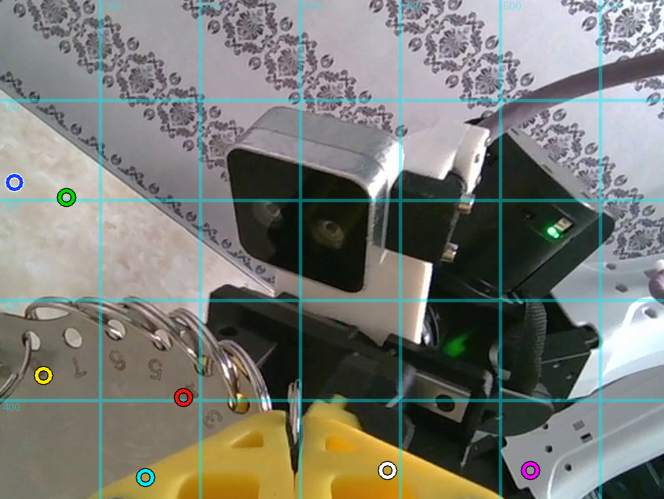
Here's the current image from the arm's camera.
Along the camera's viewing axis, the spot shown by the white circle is 0.073 meters out.
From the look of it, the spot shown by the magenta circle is 0.445 meters from the camera.
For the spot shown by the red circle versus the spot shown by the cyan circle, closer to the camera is the spot shown by the cyan circle.
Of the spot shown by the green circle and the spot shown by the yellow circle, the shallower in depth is the spot shown by the yellow circle.
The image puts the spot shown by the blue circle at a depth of 0.463 meters.
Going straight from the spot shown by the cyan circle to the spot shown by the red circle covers 0.040 meters.
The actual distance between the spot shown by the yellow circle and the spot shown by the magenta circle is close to 0.427 meters.
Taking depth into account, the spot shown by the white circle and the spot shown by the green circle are 0.509 meters apart.
